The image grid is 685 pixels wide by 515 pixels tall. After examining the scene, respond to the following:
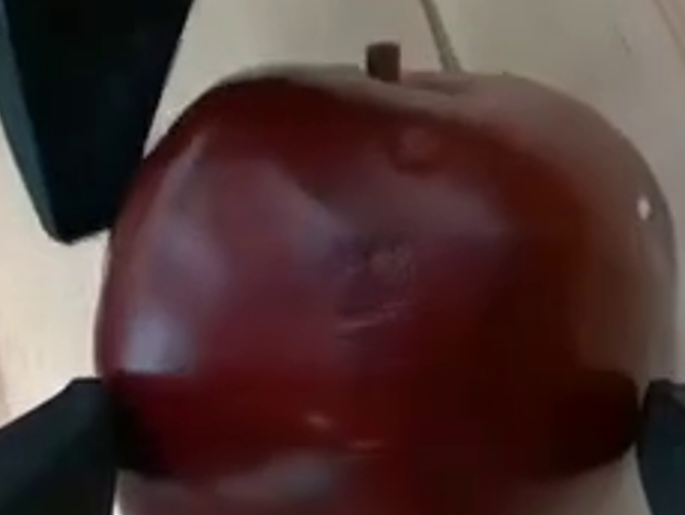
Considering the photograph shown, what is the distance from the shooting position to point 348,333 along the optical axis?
95mm

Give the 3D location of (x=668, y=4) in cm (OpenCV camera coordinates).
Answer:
(5.3, -4.1, 16.0)

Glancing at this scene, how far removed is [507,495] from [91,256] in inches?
5.11

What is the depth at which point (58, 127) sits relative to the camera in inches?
4.88

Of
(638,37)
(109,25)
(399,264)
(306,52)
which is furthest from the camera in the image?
(306,52)

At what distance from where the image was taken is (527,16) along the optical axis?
0.17 metres

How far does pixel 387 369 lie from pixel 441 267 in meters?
0.01

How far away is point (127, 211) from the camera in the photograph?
11.5 centimetres

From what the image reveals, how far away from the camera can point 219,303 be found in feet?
0.33

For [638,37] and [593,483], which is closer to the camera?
[593,483]

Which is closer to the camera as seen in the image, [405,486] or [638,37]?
[405,486]

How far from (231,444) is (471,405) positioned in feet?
0.08

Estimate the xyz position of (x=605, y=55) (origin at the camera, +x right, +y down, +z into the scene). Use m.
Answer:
(0.043, -0.034, 0.163)

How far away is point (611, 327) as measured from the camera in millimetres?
106

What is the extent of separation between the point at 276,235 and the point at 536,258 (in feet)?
0.09

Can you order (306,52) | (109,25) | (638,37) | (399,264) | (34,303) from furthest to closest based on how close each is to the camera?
(34,303) → (306,52) → (638,37) → (109,25) → (399,264)

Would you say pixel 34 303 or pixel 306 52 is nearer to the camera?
pixel 306 52

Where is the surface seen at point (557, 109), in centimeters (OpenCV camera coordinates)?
(2.5, -1.8, 11.6)

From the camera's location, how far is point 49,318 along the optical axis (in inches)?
8.26

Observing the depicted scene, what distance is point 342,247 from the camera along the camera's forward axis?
0.314 ft

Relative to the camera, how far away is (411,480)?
0.10 metres

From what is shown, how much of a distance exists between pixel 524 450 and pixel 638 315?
0.072 ft

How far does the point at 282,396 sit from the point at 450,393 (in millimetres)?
16
